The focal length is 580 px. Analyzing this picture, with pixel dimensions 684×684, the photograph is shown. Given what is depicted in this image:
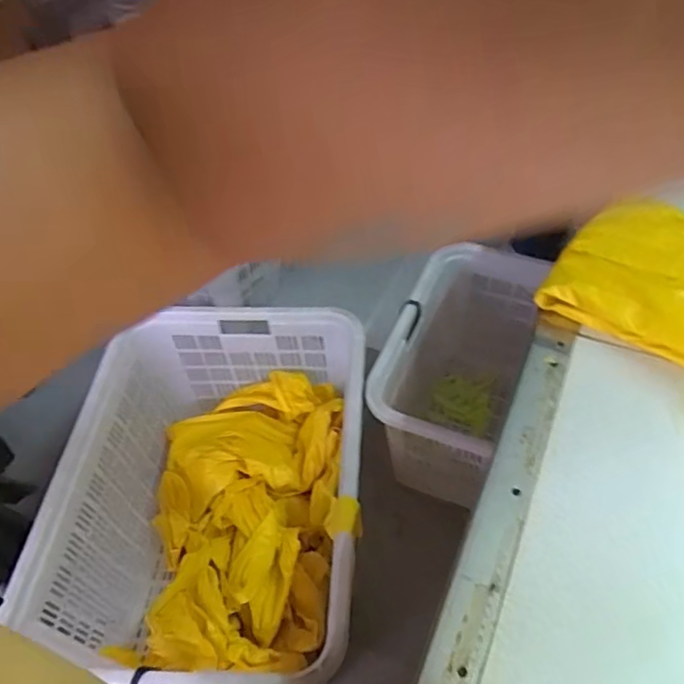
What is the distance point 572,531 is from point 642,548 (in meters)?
0.069

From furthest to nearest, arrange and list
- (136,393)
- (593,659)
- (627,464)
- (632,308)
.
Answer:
(136,393), (632,308), (627,464), (593,659)

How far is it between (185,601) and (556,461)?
787mm

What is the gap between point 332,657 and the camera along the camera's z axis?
2.937ft

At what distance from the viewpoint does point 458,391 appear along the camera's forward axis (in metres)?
1.752

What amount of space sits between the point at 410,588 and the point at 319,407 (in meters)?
0.483

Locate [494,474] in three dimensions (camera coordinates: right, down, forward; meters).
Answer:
(0.164, 0.143, 0.612)

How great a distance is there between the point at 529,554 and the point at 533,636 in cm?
7.4

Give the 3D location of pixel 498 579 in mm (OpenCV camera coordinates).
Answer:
(147, 223, 528)

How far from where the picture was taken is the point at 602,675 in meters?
0.474

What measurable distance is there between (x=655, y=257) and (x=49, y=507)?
107.1 centimetres

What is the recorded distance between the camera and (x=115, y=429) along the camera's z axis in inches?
50.99

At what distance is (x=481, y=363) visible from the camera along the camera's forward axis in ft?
5.708

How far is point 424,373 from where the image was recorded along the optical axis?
5.958ft

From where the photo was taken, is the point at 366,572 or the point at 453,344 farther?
the point at 453,344

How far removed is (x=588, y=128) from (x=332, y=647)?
2.912 ft

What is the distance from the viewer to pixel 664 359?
0.683 m

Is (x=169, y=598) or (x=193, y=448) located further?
(x=193, y=448)

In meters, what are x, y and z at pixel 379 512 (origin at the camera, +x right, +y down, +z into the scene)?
(0.099, 0.447, 1.493)

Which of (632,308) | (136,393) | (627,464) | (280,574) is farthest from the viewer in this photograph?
(136,393)

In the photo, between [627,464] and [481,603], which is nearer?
[481,603]

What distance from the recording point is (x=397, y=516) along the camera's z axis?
1.464 m

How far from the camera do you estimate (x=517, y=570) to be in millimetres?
533
